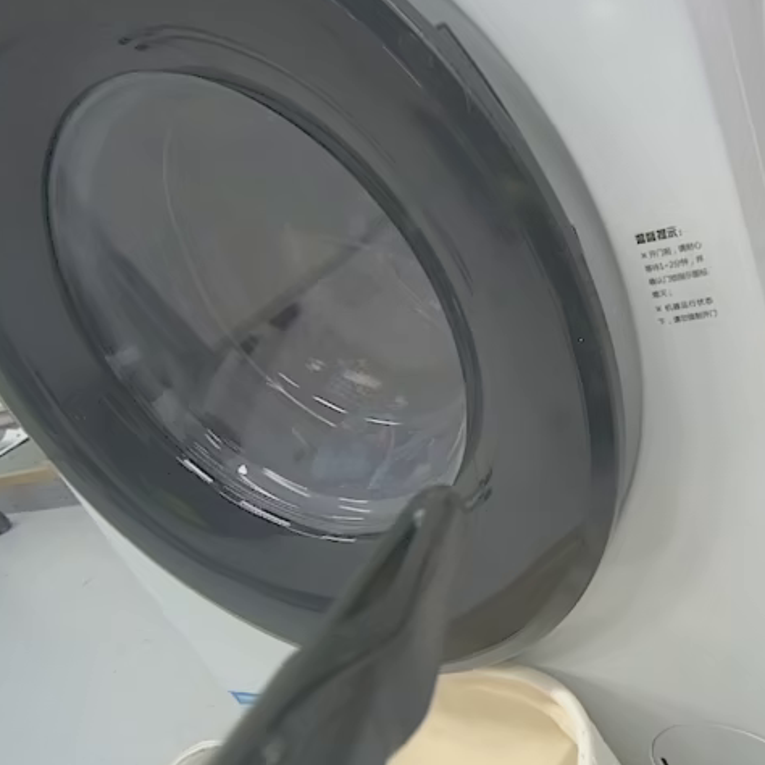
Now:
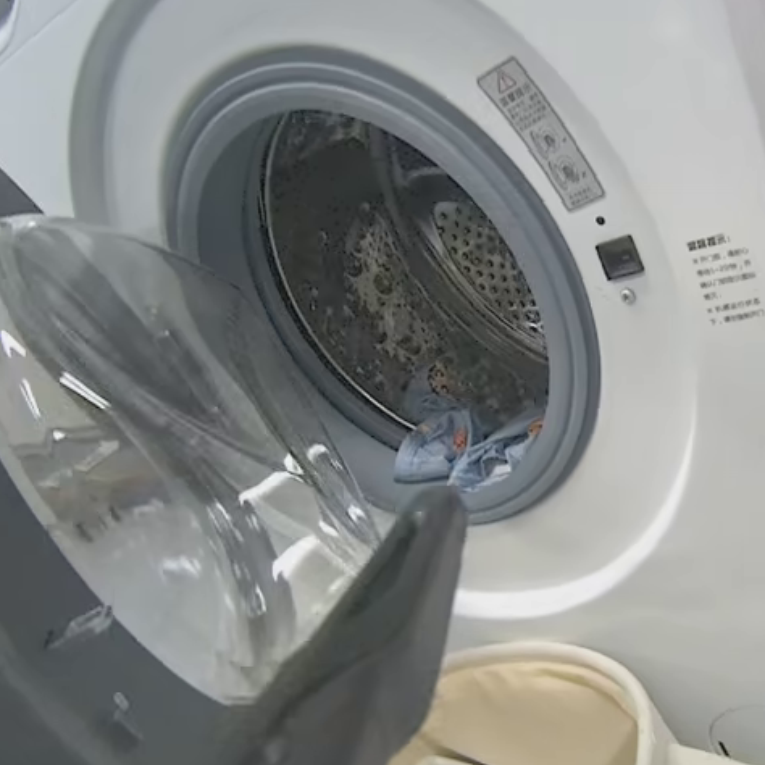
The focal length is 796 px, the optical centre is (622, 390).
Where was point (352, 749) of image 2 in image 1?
on the gripper
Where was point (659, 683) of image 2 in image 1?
[598, 702]
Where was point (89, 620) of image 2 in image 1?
moved
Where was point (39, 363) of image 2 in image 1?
moved
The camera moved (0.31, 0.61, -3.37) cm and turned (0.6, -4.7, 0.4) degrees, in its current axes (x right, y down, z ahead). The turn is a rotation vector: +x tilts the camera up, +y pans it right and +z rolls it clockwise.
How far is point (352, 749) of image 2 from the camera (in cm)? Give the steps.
In image 1: it moves with the camera, so can't triangulate
Depth: about 7.2 cm
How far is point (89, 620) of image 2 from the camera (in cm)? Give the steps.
In image 1: it moved, so can't triangulate
Depth: about 30.6 cm
